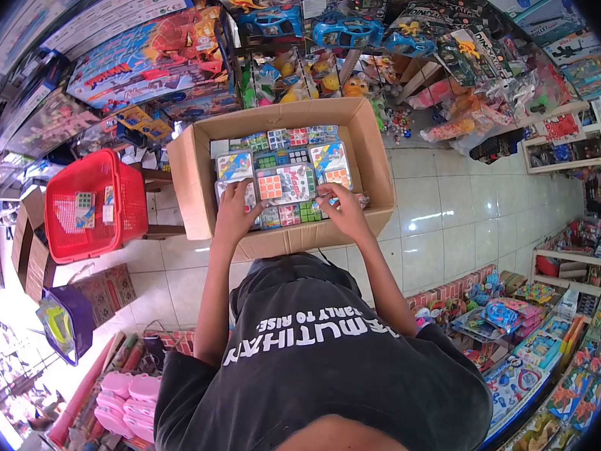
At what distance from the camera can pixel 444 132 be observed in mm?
973

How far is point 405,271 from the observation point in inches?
58.43

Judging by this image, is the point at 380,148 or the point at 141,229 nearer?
the point at 380,148

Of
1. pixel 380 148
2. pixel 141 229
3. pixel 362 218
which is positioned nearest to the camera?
pixel 362 218

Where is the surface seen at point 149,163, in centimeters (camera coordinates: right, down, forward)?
(-88.7, -37.0, 112.1)

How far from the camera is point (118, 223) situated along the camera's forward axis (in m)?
0.457

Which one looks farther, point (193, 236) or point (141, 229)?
point (141, 229)

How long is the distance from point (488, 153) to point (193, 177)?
1.748m

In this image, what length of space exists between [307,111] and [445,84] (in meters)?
0.932

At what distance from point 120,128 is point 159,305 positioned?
4.025 feet

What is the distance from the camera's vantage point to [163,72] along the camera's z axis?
1.231ft

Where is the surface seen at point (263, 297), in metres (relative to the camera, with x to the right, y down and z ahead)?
(-0.064, 0.125, 0.385)

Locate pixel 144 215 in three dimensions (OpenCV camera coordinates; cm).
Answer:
(-52.2, -3.3, 64.9)

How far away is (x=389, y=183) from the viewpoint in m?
0.554

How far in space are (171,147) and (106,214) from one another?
0.360 m

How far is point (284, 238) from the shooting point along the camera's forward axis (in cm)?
55.5

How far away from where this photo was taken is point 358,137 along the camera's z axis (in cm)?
66.6

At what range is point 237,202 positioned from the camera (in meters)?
0.434

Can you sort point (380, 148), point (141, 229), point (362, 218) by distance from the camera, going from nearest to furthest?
point (362, 218)
point (380, 148)
point (141, 229)

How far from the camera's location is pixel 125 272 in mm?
1248

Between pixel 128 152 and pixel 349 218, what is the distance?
1.367m

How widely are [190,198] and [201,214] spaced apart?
60mm

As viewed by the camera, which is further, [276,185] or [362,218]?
[276,185]
